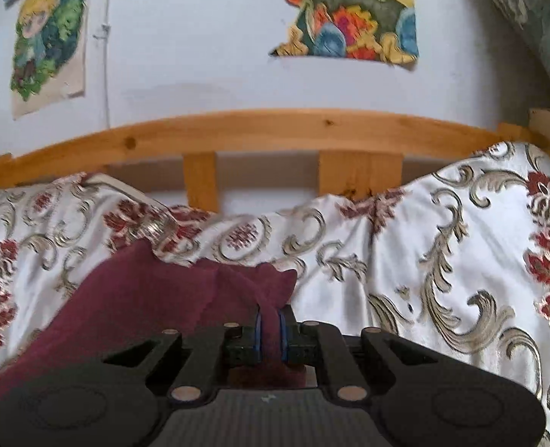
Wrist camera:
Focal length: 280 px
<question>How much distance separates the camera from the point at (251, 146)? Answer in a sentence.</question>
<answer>Seen from the camera, the point at (251, 146) lies at a depth of 14.4 inches.</answer>
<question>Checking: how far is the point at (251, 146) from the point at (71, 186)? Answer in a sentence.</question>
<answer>From the point at (251, 146) to the point at (71, 186) it is 11.4 inches.</answer>
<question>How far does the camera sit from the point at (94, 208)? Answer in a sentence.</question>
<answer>The depth of the point at (94, 208) is 13.9 inches.</answer>
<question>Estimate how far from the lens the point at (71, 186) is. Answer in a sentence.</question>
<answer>The point at (71, 186) is at a depth of 14.0 inches.</answer>
